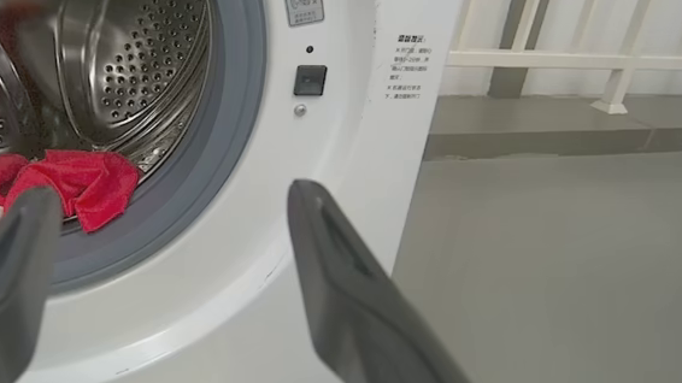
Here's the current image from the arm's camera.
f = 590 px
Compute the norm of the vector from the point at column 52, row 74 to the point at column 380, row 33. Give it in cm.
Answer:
45.2
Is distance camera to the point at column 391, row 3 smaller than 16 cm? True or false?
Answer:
False
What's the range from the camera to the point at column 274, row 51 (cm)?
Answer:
39.0
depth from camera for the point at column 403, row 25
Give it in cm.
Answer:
40.3
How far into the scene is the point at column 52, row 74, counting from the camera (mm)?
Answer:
654
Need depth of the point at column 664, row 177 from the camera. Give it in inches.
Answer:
67.2
